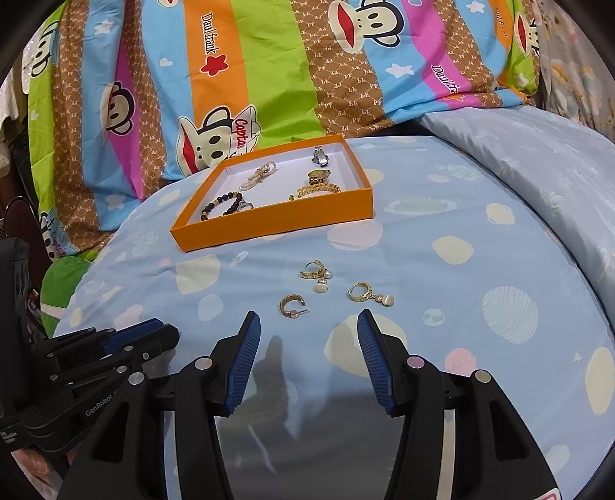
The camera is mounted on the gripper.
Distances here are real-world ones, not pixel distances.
d(the spot at (231,230), the spot at (241,87))	411 mm
camera range to the spot at (382,64)	386 mm
farther object (the spot at (487,359) | the spot at (148,309))	The spot at (148,309)
the spot at (241,87) or the spot at (231,230) in front	The spot at (231,230)
direct distance the spot at (148,309)–the spot at (248,344)	162 mm
